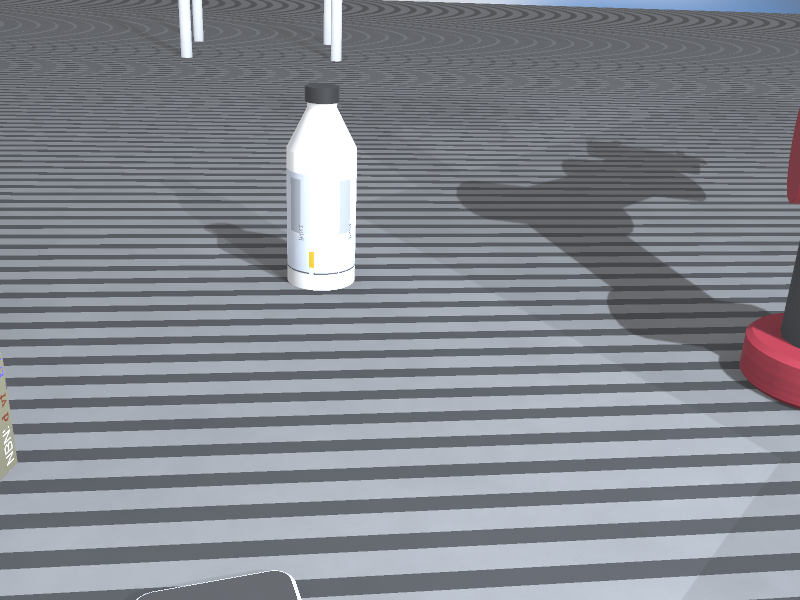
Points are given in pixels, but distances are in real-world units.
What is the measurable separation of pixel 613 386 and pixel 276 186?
1.995 feet

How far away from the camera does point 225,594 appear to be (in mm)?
414

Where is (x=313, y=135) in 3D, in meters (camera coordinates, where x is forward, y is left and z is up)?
(0.754, 0.073, 0.140)

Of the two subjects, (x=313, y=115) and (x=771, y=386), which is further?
(x=313, y=115)

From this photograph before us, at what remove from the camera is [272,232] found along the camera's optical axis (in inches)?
37.36

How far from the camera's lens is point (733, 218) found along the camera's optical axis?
106.9 cm

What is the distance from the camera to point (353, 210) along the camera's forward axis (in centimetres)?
79.1

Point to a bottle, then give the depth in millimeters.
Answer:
[321,195], 764 millimeters

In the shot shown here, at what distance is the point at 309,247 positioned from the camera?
783 mm

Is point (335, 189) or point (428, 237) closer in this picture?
point (335, 189)

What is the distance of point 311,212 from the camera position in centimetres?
77.1

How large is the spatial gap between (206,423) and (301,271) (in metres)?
0.248

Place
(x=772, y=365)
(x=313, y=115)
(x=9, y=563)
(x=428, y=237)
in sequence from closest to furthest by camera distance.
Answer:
(x=9, y=563) → (x=772, y=365) → (x=313, y=115) → (x=428, y=237)

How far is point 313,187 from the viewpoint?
0.762m

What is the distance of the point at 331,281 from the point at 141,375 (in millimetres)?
217

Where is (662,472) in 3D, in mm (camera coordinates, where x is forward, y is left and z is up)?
(540, -160, -105)

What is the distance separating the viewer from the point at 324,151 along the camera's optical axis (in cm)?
75.2
